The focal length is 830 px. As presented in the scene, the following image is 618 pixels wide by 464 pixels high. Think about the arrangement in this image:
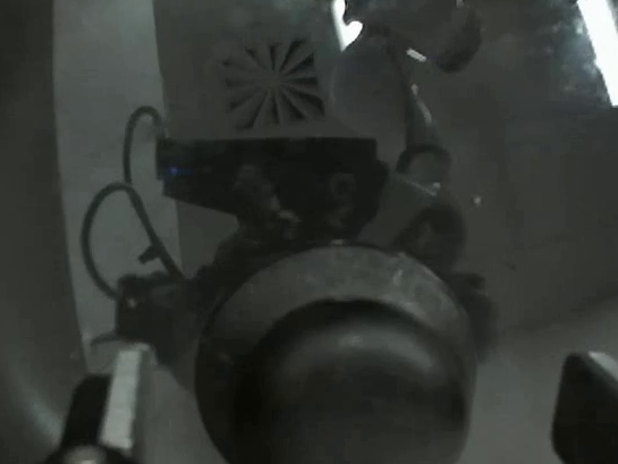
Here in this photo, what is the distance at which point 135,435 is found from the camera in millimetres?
125

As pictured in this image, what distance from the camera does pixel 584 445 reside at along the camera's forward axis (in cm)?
16.0

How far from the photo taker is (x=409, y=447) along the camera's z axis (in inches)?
6.14

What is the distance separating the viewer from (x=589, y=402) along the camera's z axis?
0.16 metres

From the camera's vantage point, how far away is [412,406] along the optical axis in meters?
0.15

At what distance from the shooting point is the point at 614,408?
151mm

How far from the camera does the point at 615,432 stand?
14.9 cm
